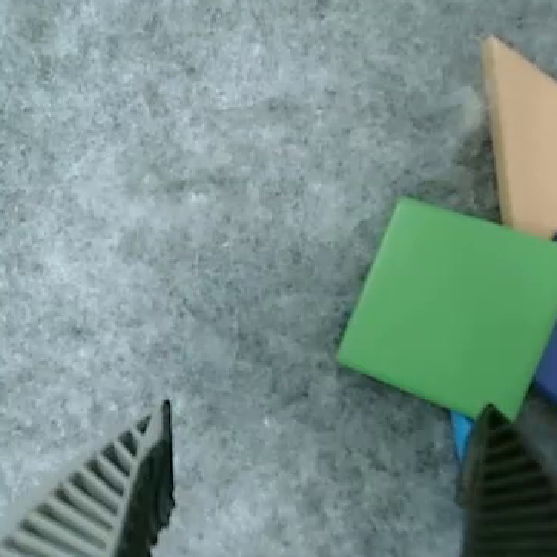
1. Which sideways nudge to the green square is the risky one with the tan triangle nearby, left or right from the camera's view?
right
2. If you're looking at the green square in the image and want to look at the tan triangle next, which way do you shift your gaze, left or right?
right
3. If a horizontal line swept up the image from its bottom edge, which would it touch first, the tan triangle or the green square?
the green square
